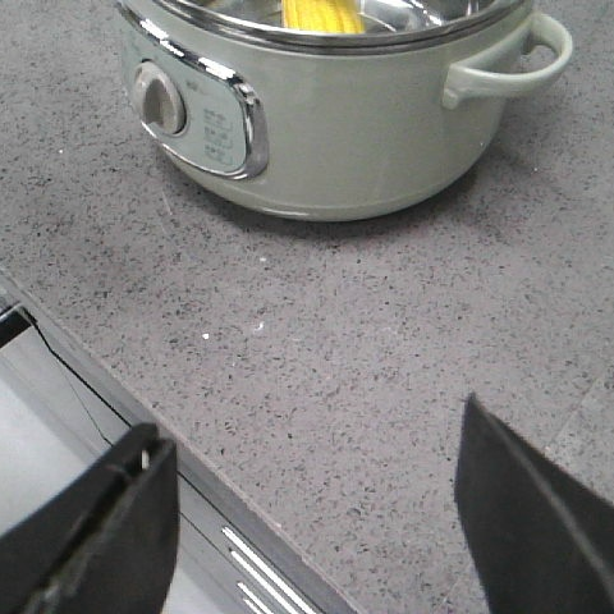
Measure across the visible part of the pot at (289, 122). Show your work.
Real size ~ 20.9 cm
Edge pixels: (136, 110), (502, 110)
Size in pixels = 502 - 136 = 366 px
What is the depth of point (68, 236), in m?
0.39
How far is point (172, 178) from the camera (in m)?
0.42
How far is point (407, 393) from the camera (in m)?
0.34
